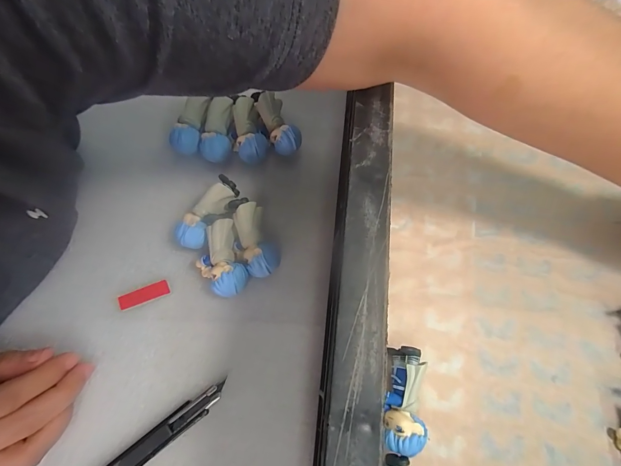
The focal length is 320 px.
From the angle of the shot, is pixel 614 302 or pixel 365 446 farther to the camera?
pixel 614 302

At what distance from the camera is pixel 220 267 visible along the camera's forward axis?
237 mm

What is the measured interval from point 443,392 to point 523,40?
0.216m

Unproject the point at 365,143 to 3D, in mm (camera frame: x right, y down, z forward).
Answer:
(27, -44, 159)

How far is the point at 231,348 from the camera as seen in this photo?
0.242 metres

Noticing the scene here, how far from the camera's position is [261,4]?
0.374 ft

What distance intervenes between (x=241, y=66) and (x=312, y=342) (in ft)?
0.624

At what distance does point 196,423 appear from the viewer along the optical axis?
0.727 ft

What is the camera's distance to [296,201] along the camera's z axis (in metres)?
0.288

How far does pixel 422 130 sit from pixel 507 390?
22.8 centimetres

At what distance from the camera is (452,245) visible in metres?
0.271

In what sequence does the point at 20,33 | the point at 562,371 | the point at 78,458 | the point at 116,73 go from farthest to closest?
the point at 562,371
the point at 78,458
the point at 116,73
the point at 20,33

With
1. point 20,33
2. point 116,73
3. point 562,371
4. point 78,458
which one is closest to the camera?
point 20,33

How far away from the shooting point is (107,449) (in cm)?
21.8

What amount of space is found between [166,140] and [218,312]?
169 mm

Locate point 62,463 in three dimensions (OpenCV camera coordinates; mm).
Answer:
(-165, 153, 215)

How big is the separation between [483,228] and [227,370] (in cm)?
23.7

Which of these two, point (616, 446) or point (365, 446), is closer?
point (365, 446)

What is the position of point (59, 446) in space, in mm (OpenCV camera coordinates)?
(-170, 145, 219)

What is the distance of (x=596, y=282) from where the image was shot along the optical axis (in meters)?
0.264

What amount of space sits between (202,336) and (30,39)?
201mm

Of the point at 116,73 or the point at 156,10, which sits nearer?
the point at 156,10

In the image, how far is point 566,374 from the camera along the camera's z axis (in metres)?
0.237
